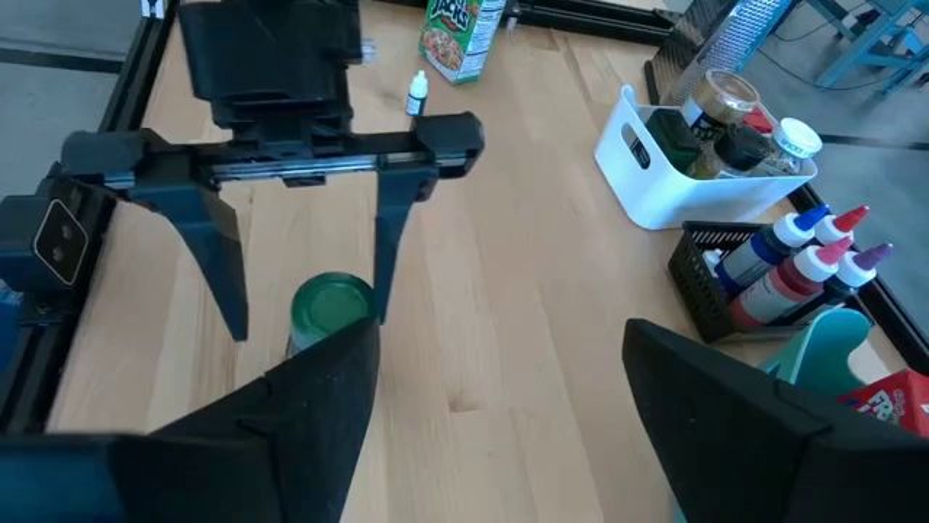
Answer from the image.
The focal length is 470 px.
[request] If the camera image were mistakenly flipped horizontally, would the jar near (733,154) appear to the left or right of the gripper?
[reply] left
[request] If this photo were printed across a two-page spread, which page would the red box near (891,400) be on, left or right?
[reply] right
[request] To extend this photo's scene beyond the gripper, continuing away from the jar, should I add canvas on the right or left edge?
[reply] left
